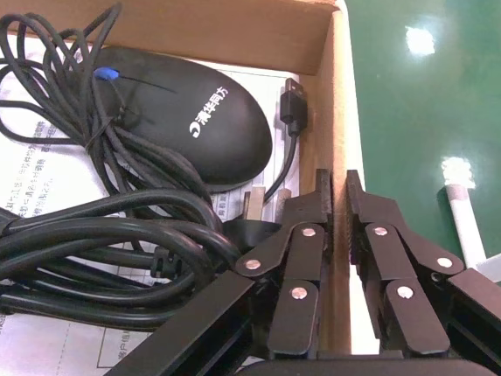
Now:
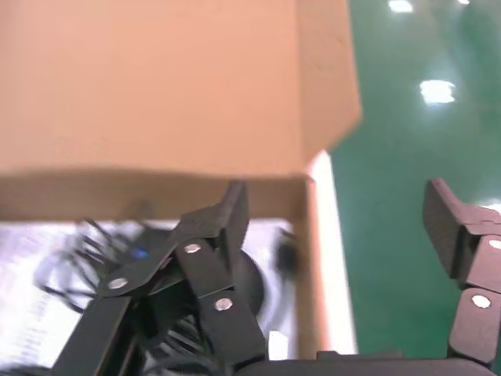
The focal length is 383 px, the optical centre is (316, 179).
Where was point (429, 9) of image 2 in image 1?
out of view
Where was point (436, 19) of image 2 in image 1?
out of view
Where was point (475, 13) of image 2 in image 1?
out of view
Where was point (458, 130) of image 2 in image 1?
[447, 72]
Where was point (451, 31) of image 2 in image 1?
out of view
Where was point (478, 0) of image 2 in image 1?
out of view
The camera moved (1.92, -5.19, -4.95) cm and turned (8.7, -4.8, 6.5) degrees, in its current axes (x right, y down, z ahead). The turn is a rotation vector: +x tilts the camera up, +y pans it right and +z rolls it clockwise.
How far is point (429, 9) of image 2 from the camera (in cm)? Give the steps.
In image 1: out of view, so can't triangulate
Estimated depth ≈ 181.5 cm
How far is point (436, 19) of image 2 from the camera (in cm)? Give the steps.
In image 1: out of view, so can't triangulate
Estimated depth ≈ 177.7 cm
